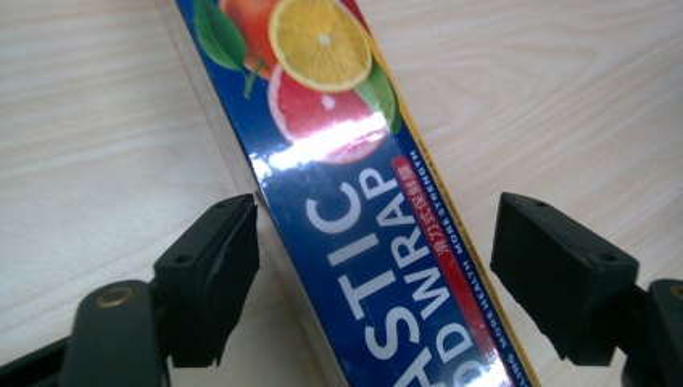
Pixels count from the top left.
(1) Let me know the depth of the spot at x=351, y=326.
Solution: 85 mm
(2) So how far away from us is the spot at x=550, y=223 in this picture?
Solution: 78 mm
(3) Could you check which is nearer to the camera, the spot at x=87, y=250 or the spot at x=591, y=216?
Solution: The spot at x=87, y=250
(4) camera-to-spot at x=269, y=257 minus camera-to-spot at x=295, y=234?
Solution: 49 mm
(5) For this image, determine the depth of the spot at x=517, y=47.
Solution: 200 mm
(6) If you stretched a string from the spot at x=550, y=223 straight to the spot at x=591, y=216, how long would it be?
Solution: 147 mm
